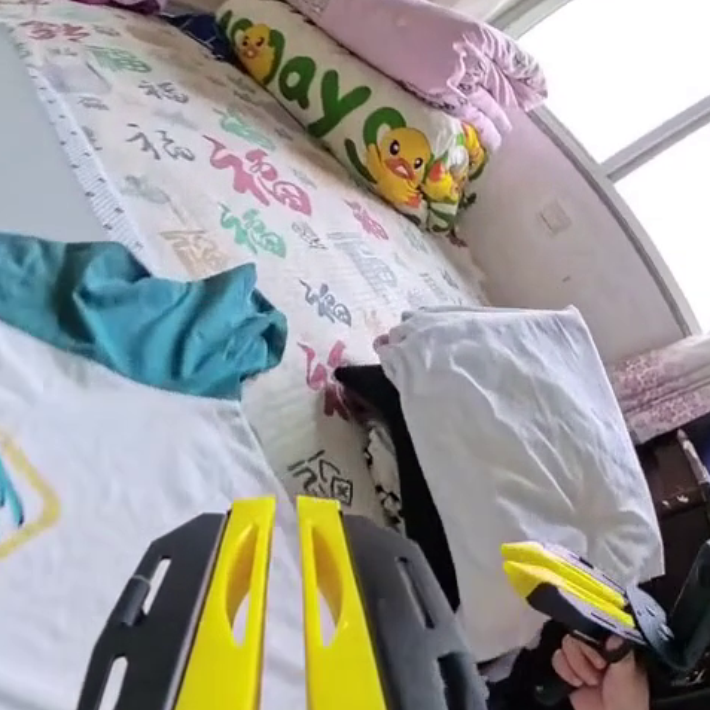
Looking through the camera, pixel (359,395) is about 507 millimetres away.
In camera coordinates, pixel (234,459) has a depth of 341 millimetres.
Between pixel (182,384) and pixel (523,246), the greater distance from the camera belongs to pixel (523,246).
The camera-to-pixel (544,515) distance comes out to 398 millimetres.
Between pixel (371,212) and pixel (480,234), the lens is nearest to pixel (371,212).
